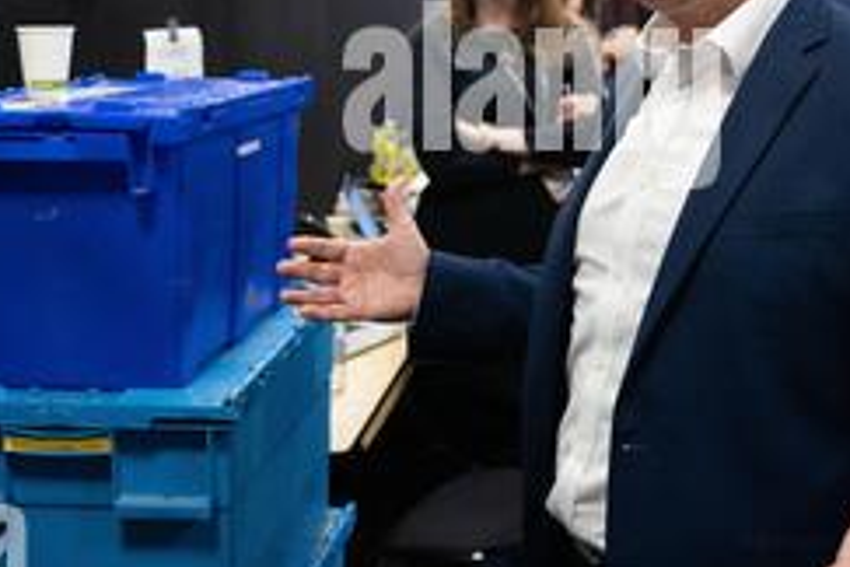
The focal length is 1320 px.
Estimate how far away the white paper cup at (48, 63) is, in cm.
184.9
